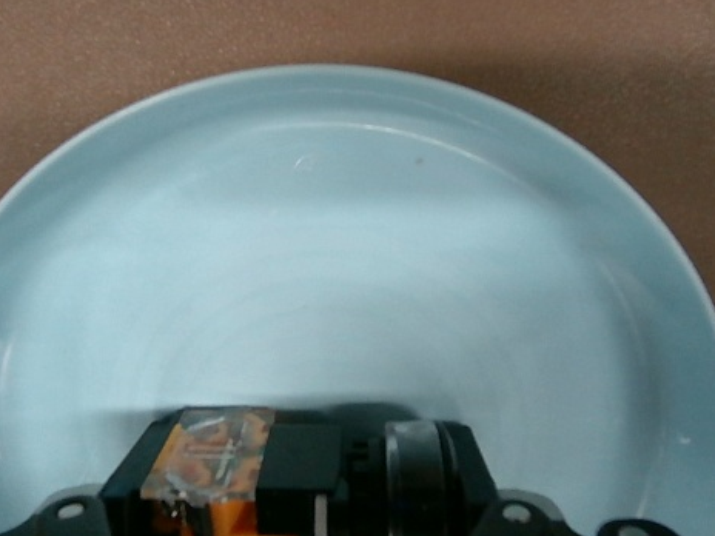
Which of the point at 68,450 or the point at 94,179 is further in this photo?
the point at 68,450

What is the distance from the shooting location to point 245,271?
139 millimetres

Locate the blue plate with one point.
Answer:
(313,254)

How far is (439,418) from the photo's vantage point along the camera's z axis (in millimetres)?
150

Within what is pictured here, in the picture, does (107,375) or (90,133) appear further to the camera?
(107,375)

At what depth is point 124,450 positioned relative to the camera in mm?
151

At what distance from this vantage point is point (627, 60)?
131 millimetres

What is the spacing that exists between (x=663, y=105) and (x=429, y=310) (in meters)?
0.070

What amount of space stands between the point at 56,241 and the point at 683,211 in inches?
5.69

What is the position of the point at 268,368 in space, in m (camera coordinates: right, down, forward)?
(-0.022, 0.024, 0.146)

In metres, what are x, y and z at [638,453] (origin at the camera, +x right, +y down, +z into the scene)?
(0.069, 0.045, 0.148)

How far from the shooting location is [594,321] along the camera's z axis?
141 mm

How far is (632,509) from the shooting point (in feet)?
0.500

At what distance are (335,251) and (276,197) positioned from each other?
0.018 meters

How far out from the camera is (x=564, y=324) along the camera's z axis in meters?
0.142

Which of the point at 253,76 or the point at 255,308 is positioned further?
the point at 255,308

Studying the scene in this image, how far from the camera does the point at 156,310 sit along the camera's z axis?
0.141 meters

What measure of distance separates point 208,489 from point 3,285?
0.065 m
